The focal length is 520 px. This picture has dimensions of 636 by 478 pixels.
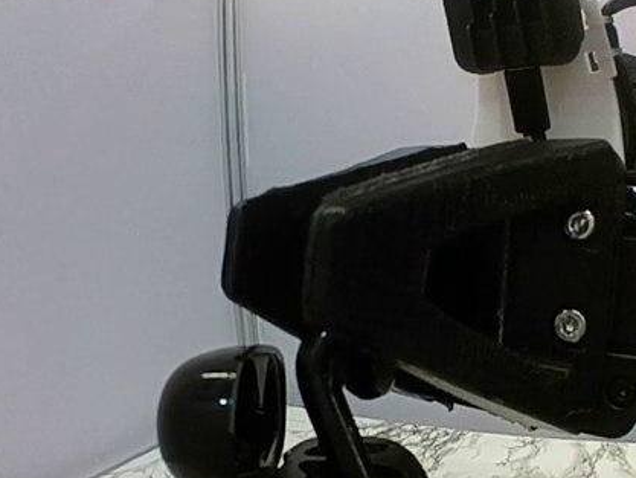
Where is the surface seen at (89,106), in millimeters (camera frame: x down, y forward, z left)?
(-201, 710, 346)

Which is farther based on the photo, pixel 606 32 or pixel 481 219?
pixel 606 32

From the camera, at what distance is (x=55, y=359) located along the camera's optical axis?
0.66 metres

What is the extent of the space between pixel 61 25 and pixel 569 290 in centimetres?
77.8

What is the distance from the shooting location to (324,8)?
2.815 ft

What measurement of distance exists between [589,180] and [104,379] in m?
0.77

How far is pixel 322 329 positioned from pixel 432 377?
2.4 cm

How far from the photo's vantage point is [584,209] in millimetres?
99

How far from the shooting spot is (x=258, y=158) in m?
0.97

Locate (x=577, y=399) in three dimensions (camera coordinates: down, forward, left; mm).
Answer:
(35, 98, -56)

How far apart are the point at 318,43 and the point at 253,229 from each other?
86.7 cm

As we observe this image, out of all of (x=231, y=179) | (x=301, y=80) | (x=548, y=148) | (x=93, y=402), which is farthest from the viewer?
(x=231, y=179)

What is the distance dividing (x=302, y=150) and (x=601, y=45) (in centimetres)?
80.2

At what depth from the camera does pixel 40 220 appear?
645 mm

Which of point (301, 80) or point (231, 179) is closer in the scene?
point (301, 80)

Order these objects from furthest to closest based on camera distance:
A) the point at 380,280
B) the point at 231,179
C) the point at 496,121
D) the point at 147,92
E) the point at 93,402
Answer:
the point at 231,179
the point at 147,92
the point at 93,402
the point at 496,121
the point at 380,280

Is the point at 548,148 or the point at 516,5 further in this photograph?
the point at 516,5

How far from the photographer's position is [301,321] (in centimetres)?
7.9

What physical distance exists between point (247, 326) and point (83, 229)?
0.40 meters

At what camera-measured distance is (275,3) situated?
909mm

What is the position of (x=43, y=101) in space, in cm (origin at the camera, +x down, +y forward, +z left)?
(-19.5, 64.1, 38.8)

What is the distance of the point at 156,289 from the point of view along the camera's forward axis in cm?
82.6

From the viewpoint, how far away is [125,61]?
76.5cm
